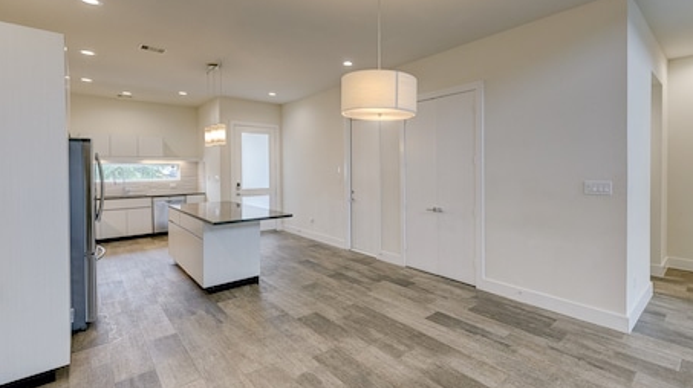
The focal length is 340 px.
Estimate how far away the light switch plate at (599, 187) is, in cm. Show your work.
Edges: (583, 188), (612, 188)
Physical span ≈ 26.7 cm
Span in the image = 612 - 583 = 29 px
Distance = focal length * physical span / span in the image = 340 * 26.7 / 29 = 313.0 cm
